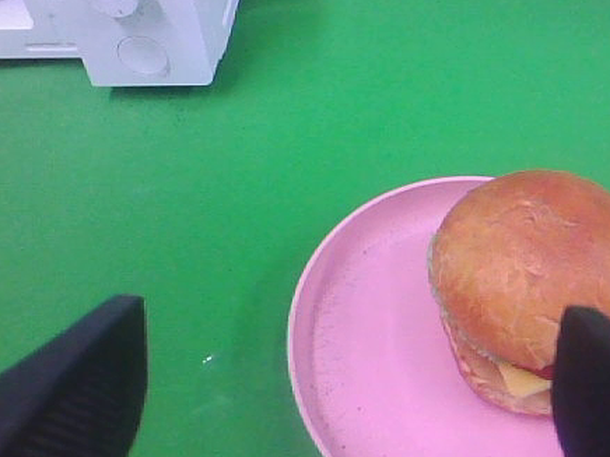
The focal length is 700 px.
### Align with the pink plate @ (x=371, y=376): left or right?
right

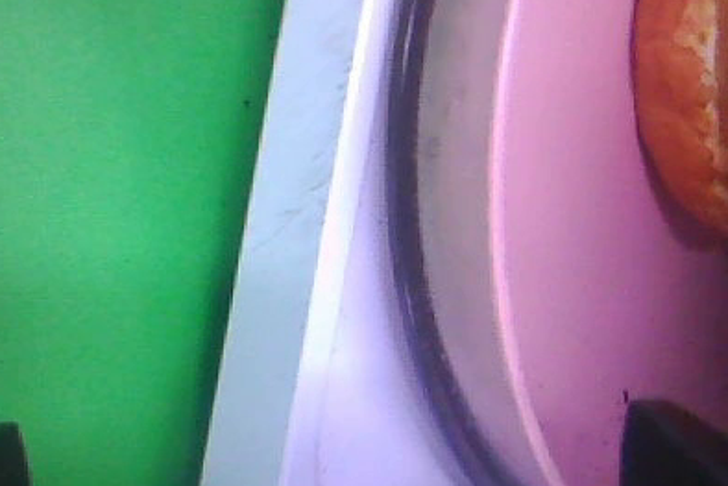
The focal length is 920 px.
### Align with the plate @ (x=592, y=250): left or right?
right

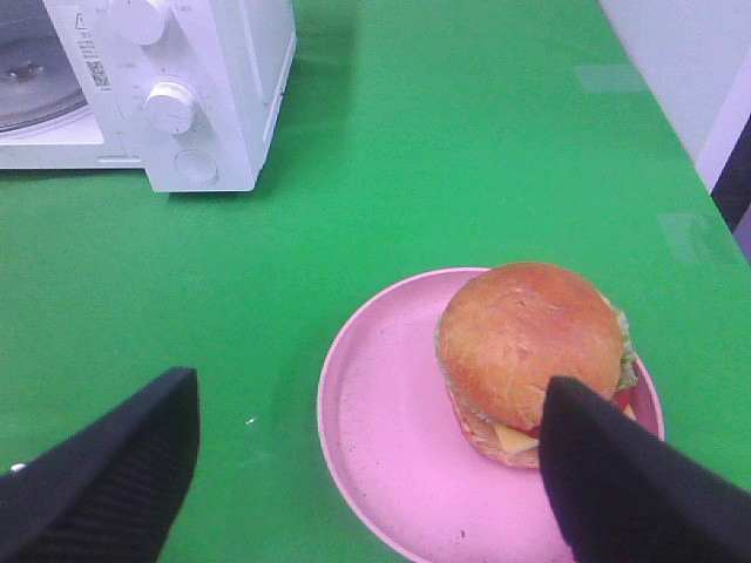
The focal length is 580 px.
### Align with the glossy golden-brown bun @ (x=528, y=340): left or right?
right

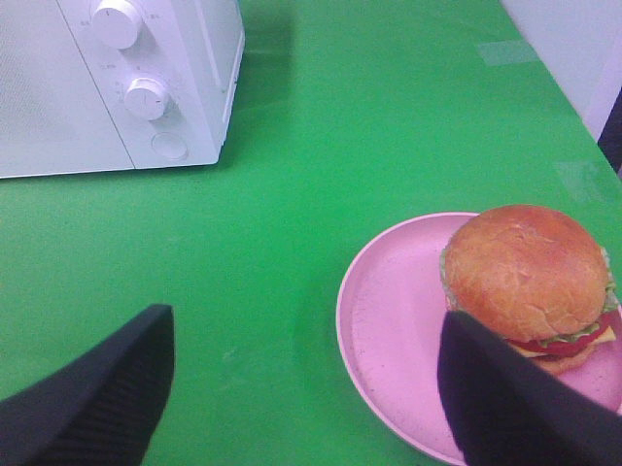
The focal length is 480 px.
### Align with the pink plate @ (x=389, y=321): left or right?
right

